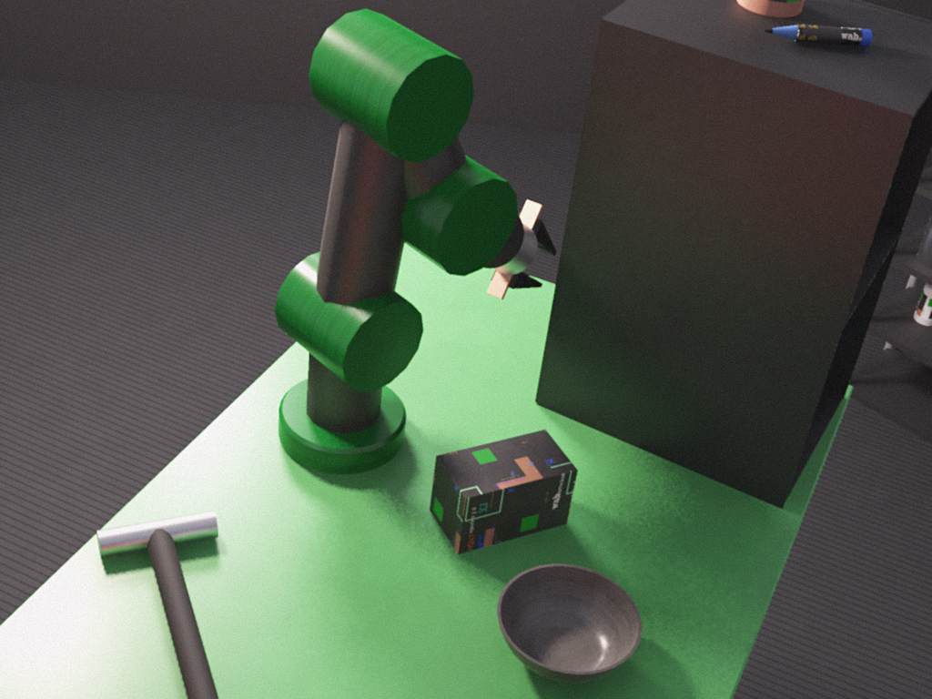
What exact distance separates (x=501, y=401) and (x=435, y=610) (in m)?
0.329

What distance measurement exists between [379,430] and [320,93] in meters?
0.366

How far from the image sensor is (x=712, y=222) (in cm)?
129.9

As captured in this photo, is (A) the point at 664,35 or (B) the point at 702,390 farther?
(B) the point at 702,390

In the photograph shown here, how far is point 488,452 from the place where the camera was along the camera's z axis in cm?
133.2

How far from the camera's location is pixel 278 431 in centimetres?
143.8

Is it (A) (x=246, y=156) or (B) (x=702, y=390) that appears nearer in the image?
(B) (x=702, y=390)

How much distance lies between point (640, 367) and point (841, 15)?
40.7 centimetres

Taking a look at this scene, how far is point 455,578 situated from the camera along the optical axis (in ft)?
4.241

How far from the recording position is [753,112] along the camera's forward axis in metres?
1.224

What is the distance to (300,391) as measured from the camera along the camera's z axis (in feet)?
4.729

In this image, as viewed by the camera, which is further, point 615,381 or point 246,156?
point 246,156

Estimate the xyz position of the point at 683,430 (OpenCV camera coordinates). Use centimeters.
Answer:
(23.3, 8.6, 143.8)

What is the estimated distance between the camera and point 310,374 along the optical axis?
4.513 feet

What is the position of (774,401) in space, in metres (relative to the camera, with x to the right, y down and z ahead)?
(0.313, 0.053, 1.363)

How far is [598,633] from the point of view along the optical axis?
4.085ft

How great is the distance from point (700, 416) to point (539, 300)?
0.343 meters
